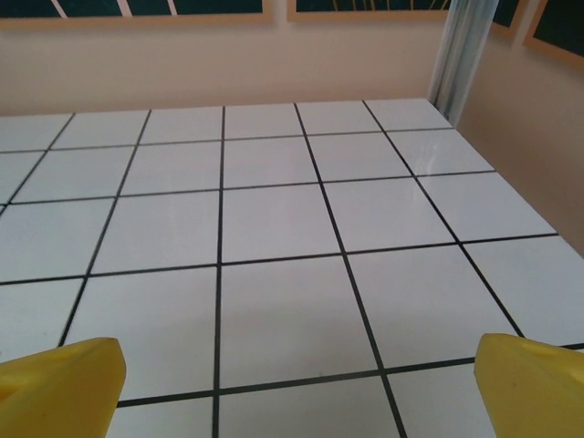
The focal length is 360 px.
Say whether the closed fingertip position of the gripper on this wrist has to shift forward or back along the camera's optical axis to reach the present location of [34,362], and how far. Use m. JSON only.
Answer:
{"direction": "back", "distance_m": 0.018}

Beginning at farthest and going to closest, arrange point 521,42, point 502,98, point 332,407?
1. point 502,98
2. point 521,42
3. point 332,407

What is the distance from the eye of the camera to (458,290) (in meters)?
0.27

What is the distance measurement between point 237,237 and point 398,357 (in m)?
0.15

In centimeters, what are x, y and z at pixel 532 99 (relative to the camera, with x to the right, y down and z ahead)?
(27.3, -14.0, 40.4)

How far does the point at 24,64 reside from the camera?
44.5 cm

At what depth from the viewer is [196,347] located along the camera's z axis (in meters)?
0.23

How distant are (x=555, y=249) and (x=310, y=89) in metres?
0.36

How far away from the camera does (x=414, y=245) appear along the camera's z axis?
0.986ft

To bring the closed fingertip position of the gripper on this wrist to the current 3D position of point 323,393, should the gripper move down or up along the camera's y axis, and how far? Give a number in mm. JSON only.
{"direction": "down", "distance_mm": 65}

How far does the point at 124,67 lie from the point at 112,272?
0.32 metres

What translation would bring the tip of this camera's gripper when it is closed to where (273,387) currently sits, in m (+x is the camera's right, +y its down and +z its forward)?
(-0.013, 0.062, 0.118)

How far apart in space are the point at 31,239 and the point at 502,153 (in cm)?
51.9

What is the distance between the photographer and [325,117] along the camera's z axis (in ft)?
1.57

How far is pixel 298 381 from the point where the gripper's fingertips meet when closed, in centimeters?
13.4

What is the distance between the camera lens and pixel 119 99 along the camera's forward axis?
487mm

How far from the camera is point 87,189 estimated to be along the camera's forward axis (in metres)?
0.35

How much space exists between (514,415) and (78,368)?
3.71 inches

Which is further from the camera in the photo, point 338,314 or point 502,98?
point 502,98

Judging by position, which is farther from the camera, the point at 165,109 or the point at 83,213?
the point at 165,109

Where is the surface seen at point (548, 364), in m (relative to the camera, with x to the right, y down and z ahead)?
(0.051, 0.028, 0.071)

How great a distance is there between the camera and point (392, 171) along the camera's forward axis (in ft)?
1.26

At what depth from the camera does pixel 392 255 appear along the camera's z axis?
292 mm

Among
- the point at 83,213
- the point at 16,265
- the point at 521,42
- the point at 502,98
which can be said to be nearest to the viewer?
the point at 16,265

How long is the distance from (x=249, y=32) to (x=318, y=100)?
0.436 ft

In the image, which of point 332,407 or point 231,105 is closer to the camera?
point 332,407

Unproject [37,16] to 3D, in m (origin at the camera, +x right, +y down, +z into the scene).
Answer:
(-0.297, -0.241, 0.418)
